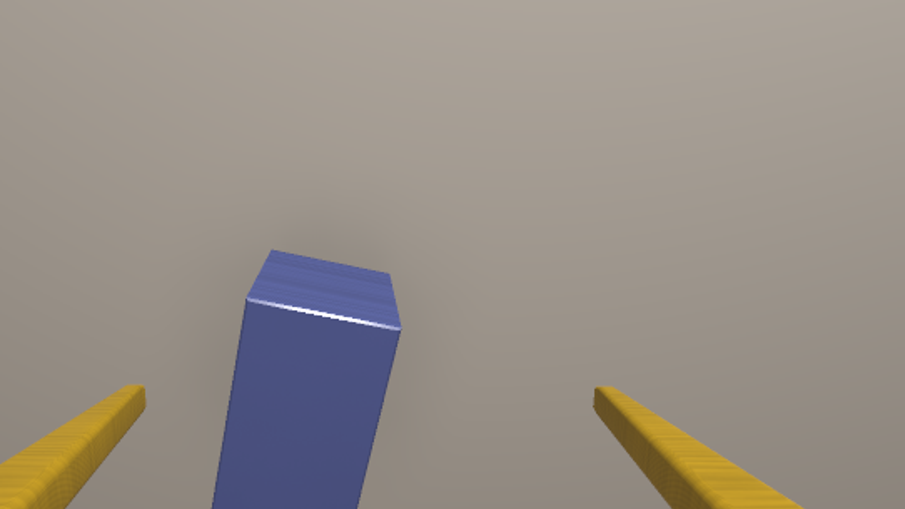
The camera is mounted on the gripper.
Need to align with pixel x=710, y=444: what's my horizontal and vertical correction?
Right 13.7 centimeters, down 7.0 centimeters
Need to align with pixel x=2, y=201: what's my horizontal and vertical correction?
Left 12.6 centimeters, up 2.8 centimeters
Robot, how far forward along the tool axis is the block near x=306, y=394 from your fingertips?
About 5.4 centimeters
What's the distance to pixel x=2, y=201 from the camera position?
About 22.7 centimeters
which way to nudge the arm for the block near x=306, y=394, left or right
Left
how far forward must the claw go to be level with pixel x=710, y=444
About 12.2 centimeters
